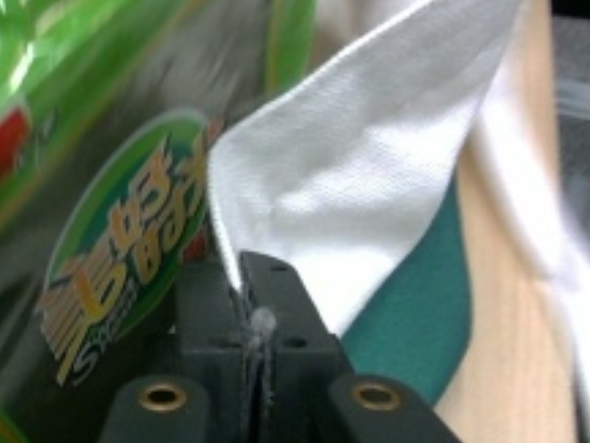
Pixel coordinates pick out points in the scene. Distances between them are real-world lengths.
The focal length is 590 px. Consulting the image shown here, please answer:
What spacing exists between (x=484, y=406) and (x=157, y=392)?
0.142 meters

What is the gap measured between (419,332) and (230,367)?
120mm

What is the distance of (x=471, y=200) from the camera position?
23.2 centimetres

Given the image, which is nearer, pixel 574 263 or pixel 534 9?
pixel 574 263

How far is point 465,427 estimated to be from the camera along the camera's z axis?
0.182 metres

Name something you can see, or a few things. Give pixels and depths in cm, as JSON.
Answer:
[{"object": "tote bag", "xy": [367, 165], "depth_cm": 16.0}]

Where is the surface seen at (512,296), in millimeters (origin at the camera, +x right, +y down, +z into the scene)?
(70, 25, 212)

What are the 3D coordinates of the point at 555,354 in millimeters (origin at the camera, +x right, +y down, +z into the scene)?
(81, 42, 203)

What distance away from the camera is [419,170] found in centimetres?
17.2

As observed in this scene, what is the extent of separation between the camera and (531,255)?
0.724 feet

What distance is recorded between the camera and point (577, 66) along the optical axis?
4.664ft

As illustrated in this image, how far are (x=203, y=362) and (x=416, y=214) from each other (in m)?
0.112

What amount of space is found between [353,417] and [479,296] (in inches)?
5.95

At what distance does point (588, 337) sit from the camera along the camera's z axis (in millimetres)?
211

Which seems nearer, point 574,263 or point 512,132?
point 574,263

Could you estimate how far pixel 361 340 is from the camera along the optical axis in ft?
0.594

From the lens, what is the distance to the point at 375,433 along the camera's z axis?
0.065 meters
